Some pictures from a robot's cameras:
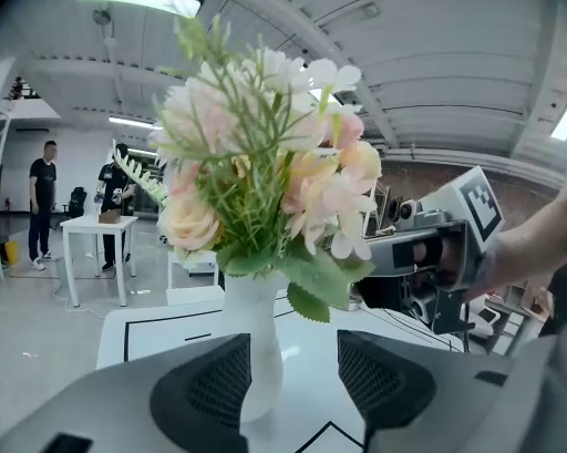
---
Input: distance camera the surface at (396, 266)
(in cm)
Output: Maybe 10.9cm.
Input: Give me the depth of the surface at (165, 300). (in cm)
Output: Depth: 149.9cm.
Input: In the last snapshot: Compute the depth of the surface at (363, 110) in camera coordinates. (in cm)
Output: Close to 208.5cm.
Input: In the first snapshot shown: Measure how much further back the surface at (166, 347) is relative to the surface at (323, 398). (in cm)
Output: Approximately 3.8cm.
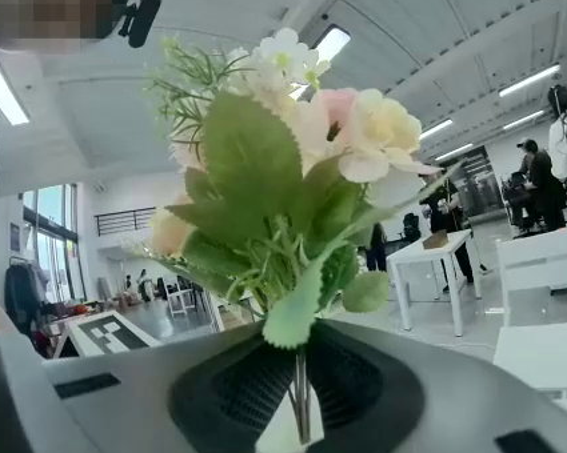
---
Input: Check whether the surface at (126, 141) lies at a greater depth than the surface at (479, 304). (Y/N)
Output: Y.
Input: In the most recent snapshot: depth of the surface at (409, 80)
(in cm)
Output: It's about 207.9cm away.
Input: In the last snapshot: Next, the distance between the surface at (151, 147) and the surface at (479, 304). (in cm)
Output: My estimate is 443.4cm.
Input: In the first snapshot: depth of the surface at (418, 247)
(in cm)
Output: About 10.6cm.
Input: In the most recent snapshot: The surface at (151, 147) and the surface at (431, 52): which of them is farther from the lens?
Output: It would be the surface at (151, 147).
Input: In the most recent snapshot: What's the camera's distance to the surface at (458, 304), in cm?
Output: 116.1cm or so.
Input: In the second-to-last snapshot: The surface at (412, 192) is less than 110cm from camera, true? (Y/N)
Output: N.
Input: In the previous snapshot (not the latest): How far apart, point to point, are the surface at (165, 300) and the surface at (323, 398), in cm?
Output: Around 194.0cm, point to point.
